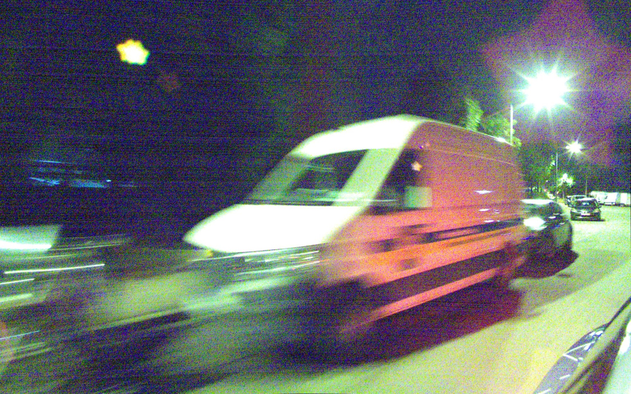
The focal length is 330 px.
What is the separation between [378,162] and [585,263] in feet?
23.7

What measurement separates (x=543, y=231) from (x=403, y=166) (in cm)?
568

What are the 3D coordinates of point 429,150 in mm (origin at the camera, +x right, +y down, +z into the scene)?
(1463, -510, 4040)

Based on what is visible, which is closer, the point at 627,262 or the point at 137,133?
the point at 137,133

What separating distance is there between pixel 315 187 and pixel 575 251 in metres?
9.04

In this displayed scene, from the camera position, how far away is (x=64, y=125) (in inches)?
272

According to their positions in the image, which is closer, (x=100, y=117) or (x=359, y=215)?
(x=359, y=215)

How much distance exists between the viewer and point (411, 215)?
3.63 metres

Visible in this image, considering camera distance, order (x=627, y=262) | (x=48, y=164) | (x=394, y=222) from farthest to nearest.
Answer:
(x=48, y=164) > (x=627, y=262) > (x=394, y=222)

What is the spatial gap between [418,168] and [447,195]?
0.56m

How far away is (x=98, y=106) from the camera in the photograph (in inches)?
249

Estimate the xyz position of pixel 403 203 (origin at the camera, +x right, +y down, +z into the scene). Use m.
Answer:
(1.16, 0.12, 4.12)

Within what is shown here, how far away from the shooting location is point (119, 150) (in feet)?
21.6

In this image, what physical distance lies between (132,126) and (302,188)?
4.06 m

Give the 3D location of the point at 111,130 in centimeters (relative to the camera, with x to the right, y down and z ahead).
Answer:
(-368, -112, 601)

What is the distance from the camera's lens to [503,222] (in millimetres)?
5165

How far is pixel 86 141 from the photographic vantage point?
20.3 ft

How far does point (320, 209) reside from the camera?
10.1 feet

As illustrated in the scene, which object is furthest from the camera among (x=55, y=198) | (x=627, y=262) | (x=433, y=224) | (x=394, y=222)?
(x=55, y=198)

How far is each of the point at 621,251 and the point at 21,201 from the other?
23.9 m

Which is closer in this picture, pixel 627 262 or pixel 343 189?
pixel 343 189

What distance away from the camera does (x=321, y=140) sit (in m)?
4.80

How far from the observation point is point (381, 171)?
11.2 feet
